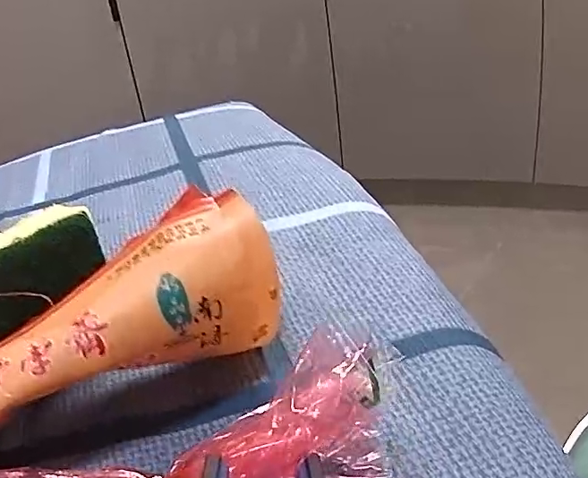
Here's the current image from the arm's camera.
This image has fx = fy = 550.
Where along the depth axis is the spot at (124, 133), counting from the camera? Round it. Approx. 17 inches.
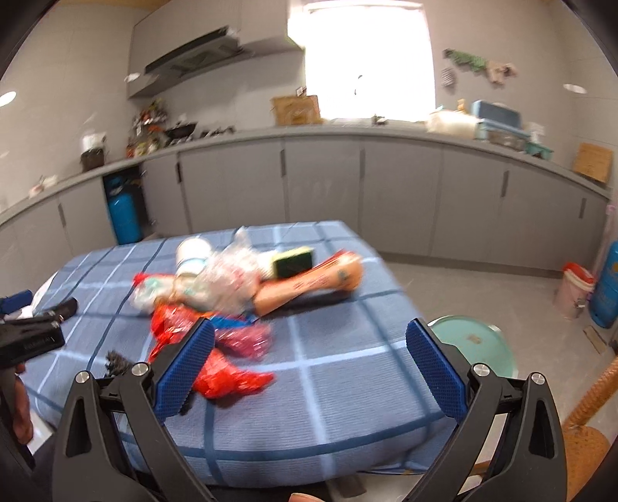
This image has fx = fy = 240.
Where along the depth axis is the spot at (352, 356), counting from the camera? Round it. Approx. 10 inches.
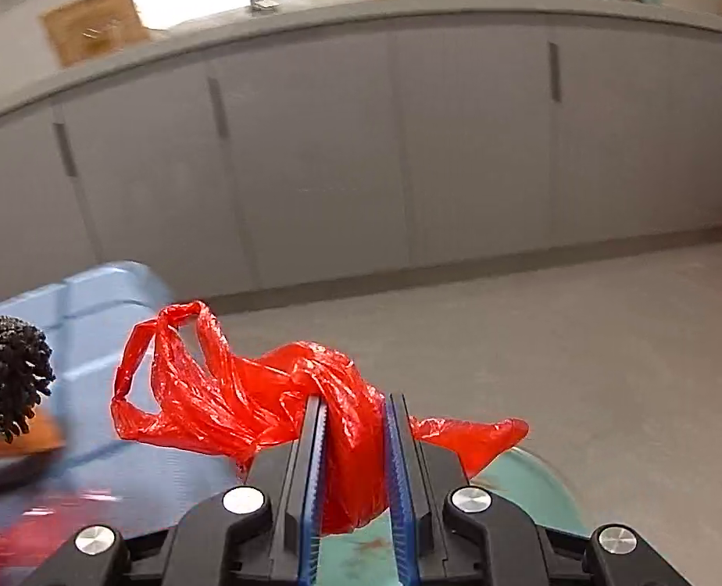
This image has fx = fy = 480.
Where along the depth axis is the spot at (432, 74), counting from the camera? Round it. Approx. 41 inches.
